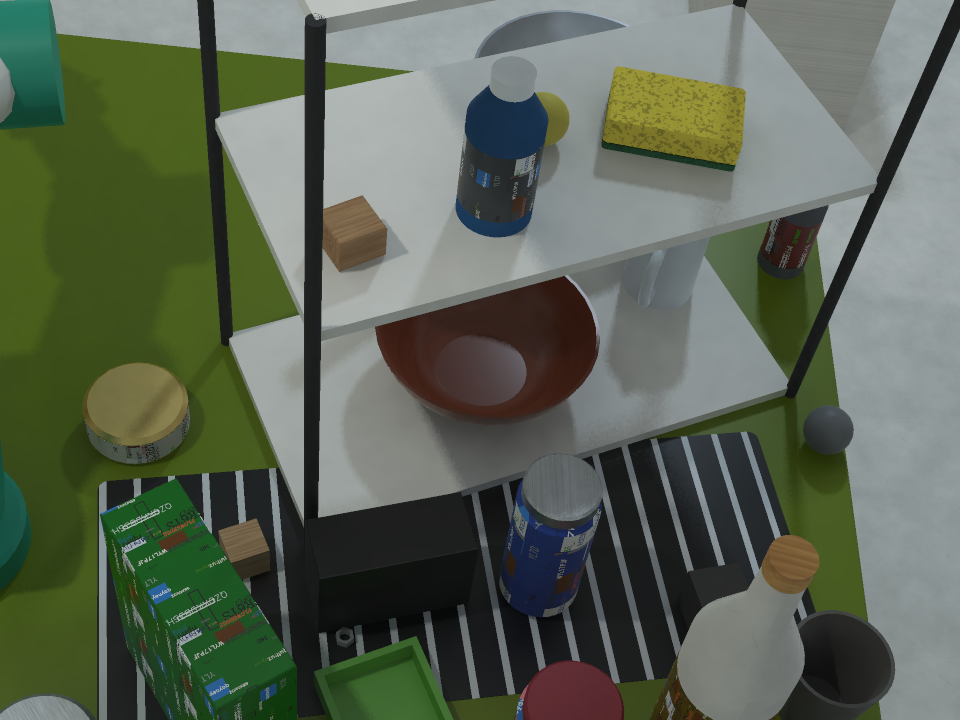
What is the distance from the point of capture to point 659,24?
1187mm

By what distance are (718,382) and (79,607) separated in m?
0.577

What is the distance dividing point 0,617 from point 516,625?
394 mm

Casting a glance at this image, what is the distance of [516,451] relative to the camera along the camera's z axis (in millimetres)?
1226

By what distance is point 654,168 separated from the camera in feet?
3.547

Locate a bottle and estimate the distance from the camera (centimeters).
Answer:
[502,151], 95.7 centimeters

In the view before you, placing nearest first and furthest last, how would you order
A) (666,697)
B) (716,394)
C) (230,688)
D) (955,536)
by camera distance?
(230,688), (666,697), (716,394), (955,536)

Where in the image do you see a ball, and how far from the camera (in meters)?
[828,430], 1.238 meters

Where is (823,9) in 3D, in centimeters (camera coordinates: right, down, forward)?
(53.0, -54.1, 223.6)

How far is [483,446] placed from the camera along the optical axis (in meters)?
1.225

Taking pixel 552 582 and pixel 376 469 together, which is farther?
pixel 376 469

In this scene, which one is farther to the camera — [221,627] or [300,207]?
[300,207]

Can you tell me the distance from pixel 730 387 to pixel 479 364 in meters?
0.225

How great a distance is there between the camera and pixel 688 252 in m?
1.281

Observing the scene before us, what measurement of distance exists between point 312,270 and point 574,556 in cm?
31.7

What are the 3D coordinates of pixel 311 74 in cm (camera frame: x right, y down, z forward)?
(-9.0, -15.2, 77.3)

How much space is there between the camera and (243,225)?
4.493ft

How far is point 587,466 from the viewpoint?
1057 mm

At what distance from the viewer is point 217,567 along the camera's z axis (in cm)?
92.7
